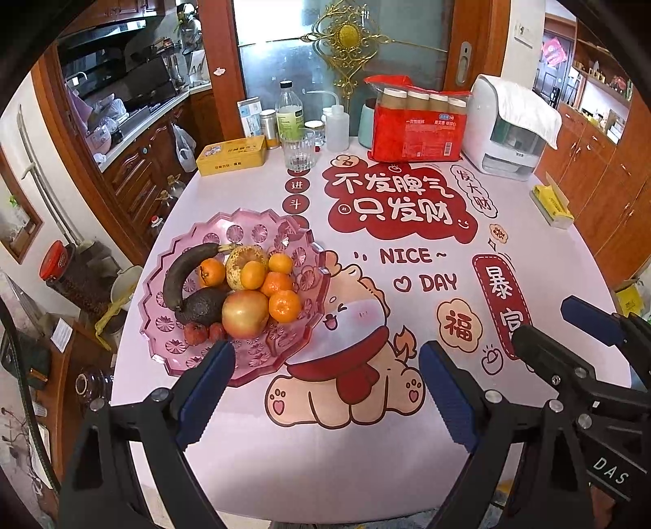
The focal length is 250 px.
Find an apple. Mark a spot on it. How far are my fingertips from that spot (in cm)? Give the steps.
Where the fingertips would meet: at (323, 341), depth ≈ 13.1 cm
Apple: at (245, 311), depth ≈ 28.9 cm
Forward = object depth - fingertip depth = 28.9 - 13.1 = 15.8 cm
Right of the fingertips ≈ -9.4 cm
Down from the fingertips ≈ 0.8 cm
Total distance = √(forward² + right² + down²) = √(15.8² + (-9.4)² + 0.8²) = 18.4 cm
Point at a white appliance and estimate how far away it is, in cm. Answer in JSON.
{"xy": [500, 147], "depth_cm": 48.7}
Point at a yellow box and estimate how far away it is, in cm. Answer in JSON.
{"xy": [245, 153], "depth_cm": 55.6}
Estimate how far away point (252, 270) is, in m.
0.307
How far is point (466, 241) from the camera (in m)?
0.434
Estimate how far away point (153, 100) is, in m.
1.202
